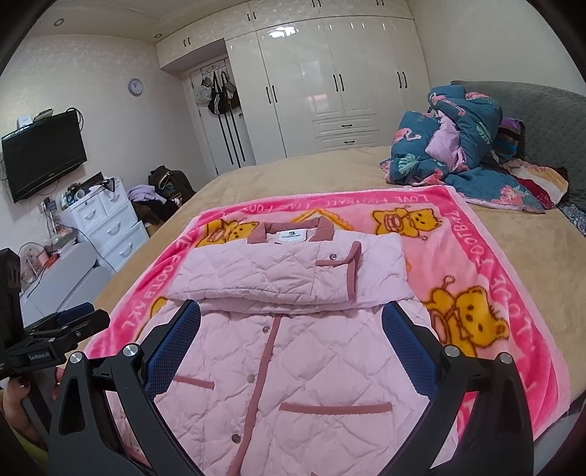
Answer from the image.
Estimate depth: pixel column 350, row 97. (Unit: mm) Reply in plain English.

Along the camera's viewing axis, pixel column 350, row 97 is 2198 mm out.

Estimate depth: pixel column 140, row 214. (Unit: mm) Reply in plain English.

Along the camera's viewing axis, pixel column 140, row 214 is 1548 mm out.

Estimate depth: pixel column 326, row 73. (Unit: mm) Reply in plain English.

Along the camera's viewing axis, pixel column 326, row 73 is 2060 mm out.

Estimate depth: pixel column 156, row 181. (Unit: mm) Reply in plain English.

Along the camera's viewing axis, pixel column 156, row 181 is 2012 mm out.

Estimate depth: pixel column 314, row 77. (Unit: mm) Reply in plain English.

Along the camera's viewing axis, pixel column 314, row 77 is 2107 mm out.

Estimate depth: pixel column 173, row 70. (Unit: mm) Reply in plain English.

Along the camera's viewing axis, pixel column 173, row 70 is 2298 mm out.

